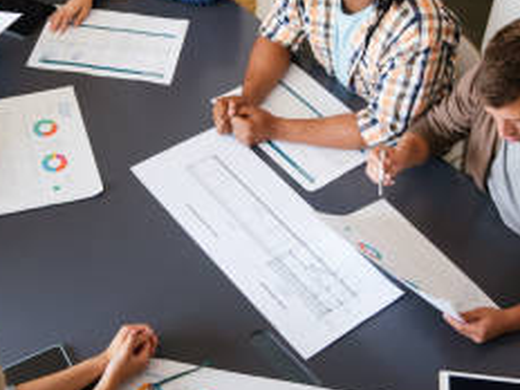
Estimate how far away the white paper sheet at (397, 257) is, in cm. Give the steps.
Edges: (321, 215), (494, 305)
Actual span parallel to the image plane ~ 40.9 cm
Span in the image = sqrt((494 - 321)**2 + (305 - 215)**2) = 195 px
Focal length ~ 910 px
Depth = focal length * actual span / span in the image = 910 * 40.9 / 195 = 190.9 cm
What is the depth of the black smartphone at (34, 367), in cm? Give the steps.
Edges: (5, 376), (73, 351)
Actual span parallel to the image plane ~ 13.9 cm
Span in the image = sqrt((73 - 5)**2 + (376 - 351)**2) = 72 px
Depth = focal length * actual span / span in the image = 910 * 13.9 / 72 = 175.7 cm
